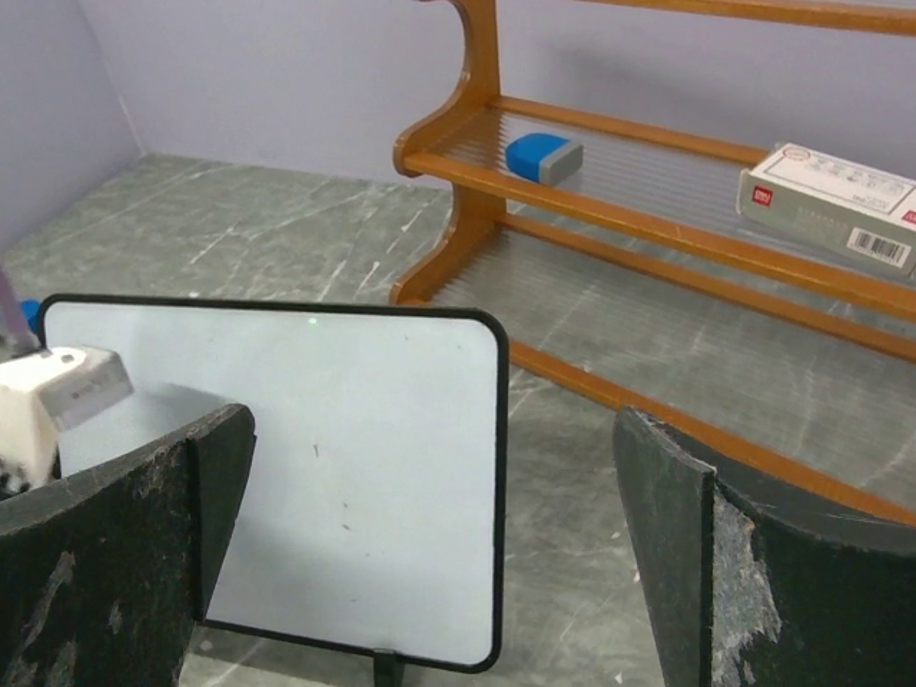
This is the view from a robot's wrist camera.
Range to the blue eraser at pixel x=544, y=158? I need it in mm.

478

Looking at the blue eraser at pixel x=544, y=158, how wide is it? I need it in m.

0.060

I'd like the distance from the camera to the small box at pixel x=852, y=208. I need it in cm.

37.1

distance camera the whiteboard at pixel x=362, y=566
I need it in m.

0.361

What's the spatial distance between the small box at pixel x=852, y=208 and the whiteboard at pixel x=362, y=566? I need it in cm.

36.1

